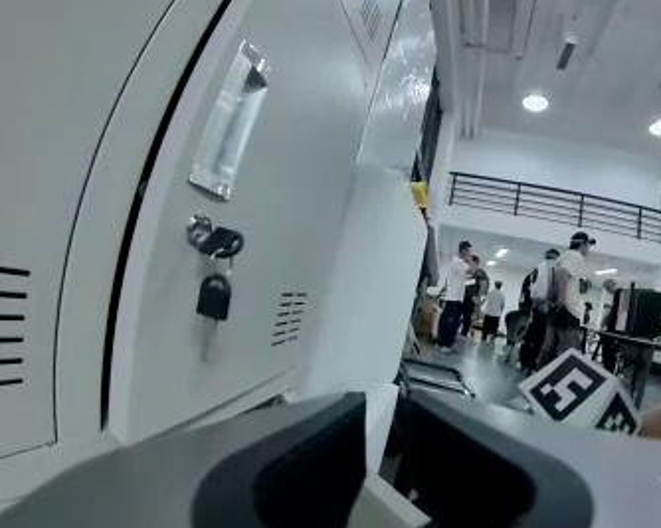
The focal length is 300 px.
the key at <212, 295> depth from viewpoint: 6.8 in
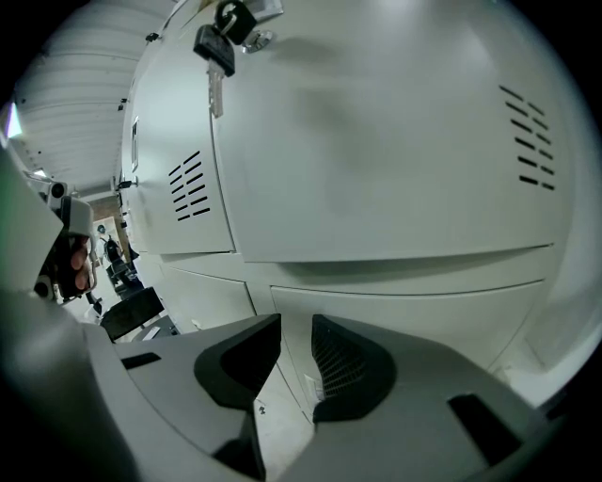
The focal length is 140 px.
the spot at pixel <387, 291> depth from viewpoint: 3.2 in
